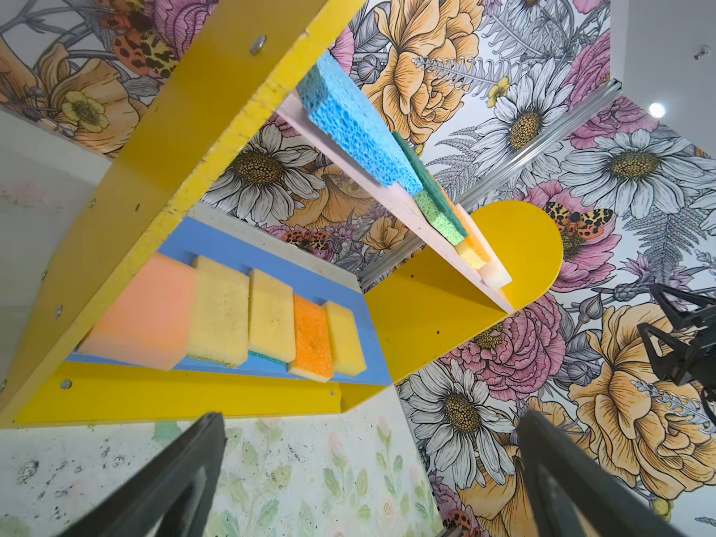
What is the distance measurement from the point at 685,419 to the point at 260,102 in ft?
2.971

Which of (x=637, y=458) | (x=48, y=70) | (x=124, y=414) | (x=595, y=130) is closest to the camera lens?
(x=124, y=414)

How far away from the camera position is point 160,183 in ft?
0.641

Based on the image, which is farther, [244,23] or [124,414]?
[124,414]

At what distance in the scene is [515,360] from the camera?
0.795m

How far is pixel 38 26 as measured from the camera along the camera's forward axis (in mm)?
431

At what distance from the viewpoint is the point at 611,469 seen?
0.632 m

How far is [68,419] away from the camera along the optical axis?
13.27 inches

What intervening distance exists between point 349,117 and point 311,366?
342 mm

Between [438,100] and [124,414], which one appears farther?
[438,100]

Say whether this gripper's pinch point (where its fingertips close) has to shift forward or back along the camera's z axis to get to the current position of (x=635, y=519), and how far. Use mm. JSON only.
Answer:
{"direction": "back", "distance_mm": 37}

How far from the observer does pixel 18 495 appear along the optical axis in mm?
293

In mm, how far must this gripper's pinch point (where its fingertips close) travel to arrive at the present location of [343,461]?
587

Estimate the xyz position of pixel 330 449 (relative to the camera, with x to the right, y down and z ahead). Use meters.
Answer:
(-0.050, 0.323, 0.593)

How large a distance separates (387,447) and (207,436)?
0.730 metres

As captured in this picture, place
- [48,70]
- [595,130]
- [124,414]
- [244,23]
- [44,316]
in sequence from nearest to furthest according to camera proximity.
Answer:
[244,23] < [44,316] < [124,414] < [48,70] < [595,130]

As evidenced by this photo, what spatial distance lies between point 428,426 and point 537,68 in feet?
3.094

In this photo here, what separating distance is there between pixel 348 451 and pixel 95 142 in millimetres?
721

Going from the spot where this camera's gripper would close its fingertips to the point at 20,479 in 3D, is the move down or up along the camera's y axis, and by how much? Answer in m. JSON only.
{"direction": "down", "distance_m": 0.133}

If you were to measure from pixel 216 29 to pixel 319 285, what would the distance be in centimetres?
41.4

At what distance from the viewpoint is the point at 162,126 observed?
244 millimetres

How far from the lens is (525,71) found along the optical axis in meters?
0.707

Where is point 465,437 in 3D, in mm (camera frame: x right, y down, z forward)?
(295, 431, 821)

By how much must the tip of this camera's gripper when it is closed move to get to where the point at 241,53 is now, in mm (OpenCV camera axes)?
(-72, -166, 81)

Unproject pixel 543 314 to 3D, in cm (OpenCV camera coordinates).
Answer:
(49.5, 11.4, 78.2)

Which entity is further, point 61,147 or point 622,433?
point 622,433

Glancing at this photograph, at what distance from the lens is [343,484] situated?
570 mm
